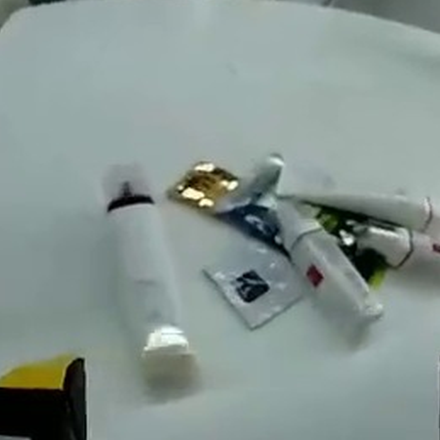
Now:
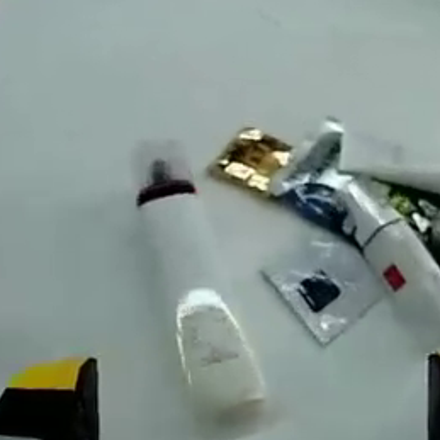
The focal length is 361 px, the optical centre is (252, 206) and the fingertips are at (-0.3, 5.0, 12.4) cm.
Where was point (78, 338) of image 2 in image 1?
[50, 322]
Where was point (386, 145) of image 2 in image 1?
[318, 175]
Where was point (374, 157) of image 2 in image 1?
[307, 184]
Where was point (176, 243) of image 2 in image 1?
[135, 245]
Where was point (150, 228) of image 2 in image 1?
[115, 232]
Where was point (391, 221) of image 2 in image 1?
[310, 231]
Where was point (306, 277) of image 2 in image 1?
[240, 276]
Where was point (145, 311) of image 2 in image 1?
[107, 300]
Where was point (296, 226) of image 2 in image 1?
[236, 237]
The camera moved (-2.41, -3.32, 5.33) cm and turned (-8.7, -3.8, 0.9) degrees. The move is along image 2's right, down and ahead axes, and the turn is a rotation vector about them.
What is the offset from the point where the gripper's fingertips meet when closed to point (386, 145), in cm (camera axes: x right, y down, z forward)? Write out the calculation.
In image 1: (318, 175)
Lens distortion: too large to triangulate
Depth ≈ 28.4 cm
Right of the camera ≈ 11.2 cm
Down from the camera ≈ -5.1 cm
Offset = (right, down, depth) − fingertips = (11.2, -5.1, 28.4) − (-0.3, 5.0, 12.4) = (11.5, -10.1, 16.0) cm
Would the fingertips close on that exact spot? no
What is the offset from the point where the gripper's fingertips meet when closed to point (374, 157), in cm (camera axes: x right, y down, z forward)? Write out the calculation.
In image 1: (307, 184)
Lens distortion: too large to triangulate
Depth ≈ 27.6 cm
Right of the camera ≈ 9.8 cm
Down from the camera ≈ -4.0 cm
Offset = (right, down, depth) − fingertips = (9.8, -4.0, 27.6) − (-0.3, 5.0, 12.4) = (10.1, -9.0, 15.2) cm
Would the fingertips close on that exact spot? no
